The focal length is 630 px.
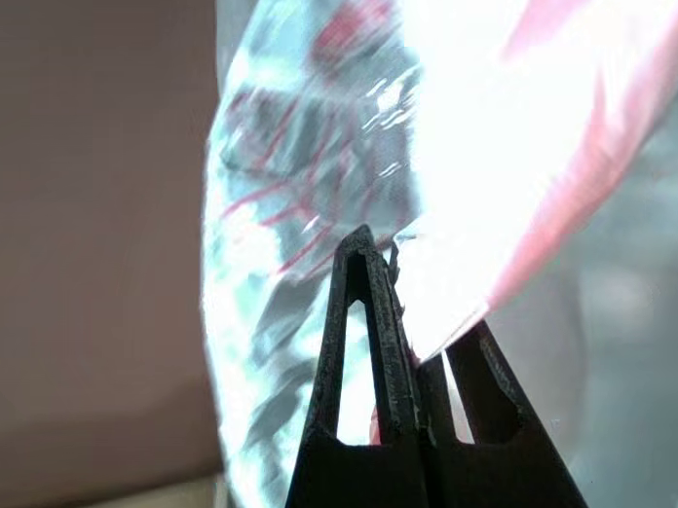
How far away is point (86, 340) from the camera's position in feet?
2.295

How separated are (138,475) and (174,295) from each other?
0.246 m

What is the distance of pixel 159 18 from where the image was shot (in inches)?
25.56

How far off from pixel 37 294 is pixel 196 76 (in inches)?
11.28

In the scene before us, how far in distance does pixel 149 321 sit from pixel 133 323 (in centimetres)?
1.8

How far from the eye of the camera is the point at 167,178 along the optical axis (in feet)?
2.301

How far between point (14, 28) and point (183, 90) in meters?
0.169

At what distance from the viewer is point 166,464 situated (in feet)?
2.662

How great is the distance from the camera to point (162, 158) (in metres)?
0.692

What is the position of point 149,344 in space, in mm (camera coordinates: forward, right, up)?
(746, -226, -108)

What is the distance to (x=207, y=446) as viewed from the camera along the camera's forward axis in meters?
0.836

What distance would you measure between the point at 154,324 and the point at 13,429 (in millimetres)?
189

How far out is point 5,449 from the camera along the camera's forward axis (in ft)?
2.272

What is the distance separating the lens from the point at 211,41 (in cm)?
68.7

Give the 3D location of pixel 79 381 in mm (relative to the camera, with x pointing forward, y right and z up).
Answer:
(709, -295, -144)

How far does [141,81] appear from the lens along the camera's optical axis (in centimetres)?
65.8

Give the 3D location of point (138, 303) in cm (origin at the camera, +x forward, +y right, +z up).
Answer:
(72.4, -23.1, -5.7)

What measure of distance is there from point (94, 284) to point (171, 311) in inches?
3.90

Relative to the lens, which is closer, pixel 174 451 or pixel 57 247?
pixel 57 247
